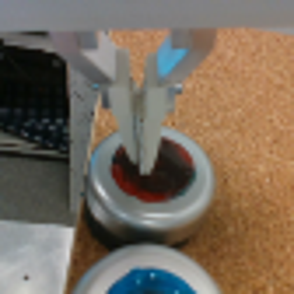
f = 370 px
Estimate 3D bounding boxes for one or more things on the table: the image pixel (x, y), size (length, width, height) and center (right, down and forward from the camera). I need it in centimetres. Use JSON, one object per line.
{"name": "round silver tin", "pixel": [120, 215], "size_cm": [6.5, 5.9, 3.7], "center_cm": [0.1, 2.6, 19.9]}

